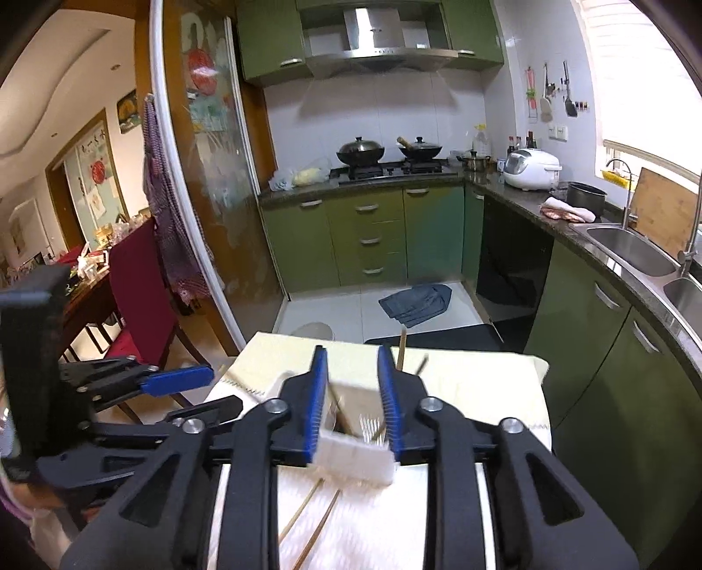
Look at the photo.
- range to the point at [444, 390]: 40.3 cm
- d(the point at [324, 229], the holder at [353, 460]): 154.3 cm
- the red chair at [140, 298] to the point at [444, 390] straight line: 117.7 cm
- the red chair at [140, 298] depth estimate: 91.2 cm
- the holder at [353, 460] camera range: 24.0 cm
- Euclidean the point at [425, 326]–the point at [498, 168]: 124.9 cm
